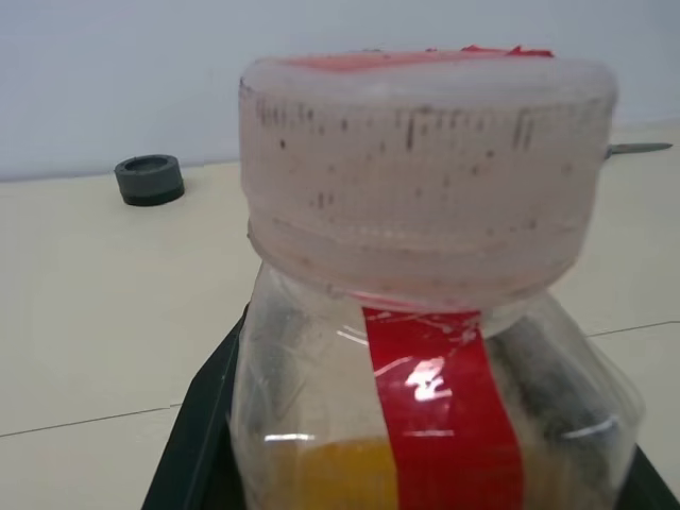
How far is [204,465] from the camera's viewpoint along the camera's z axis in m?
0.058

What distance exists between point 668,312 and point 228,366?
0.281 meters

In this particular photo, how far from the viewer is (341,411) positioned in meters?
0.069

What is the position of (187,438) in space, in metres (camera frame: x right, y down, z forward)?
(-0.022, 0.027, 0.061)

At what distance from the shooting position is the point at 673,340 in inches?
9.14

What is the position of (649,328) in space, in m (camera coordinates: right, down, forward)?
(0.180, 0.042, 0.240)

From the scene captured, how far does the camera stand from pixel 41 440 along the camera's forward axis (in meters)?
0.192

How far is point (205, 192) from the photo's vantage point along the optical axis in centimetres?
43.9

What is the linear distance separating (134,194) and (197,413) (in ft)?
1.347

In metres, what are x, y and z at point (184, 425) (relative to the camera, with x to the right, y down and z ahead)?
(-0.024, 0.026, 0.063)

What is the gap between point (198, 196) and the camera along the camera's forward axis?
43.2 cm

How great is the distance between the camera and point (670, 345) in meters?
0.229

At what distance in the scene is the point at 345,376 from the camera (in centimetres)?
8.3

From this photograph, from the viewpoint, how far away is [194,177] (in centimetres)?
47.4
